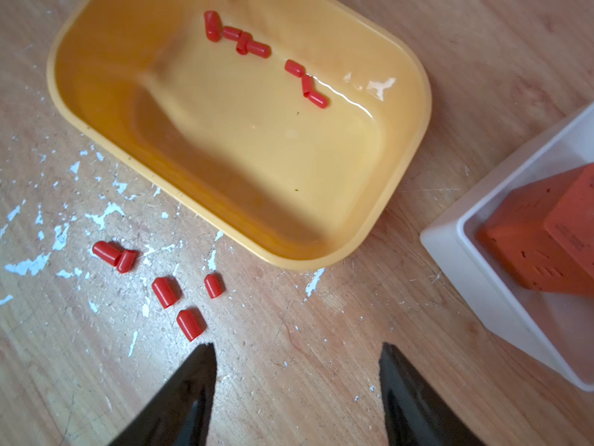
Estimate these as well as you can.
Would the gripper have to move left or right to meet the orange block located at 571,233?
Right
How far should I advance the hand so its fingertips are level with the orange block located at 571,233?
0.071 meters
